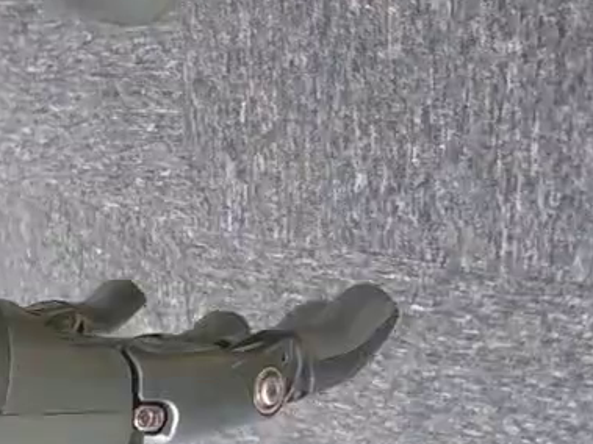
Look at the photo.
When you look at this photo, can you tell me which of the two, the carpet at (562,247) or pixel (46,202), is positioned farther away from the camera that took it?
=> pixel (46,202)
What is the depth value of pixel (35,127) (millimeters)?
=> 948
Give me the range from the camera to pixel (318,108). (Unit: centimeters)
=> 70.2
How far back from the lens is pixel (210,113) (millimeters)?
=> 775
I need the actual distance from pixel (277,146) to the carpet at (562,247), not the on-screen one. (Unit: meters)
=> 0.296
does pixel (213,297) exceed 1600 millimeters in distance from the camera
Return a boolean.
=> false
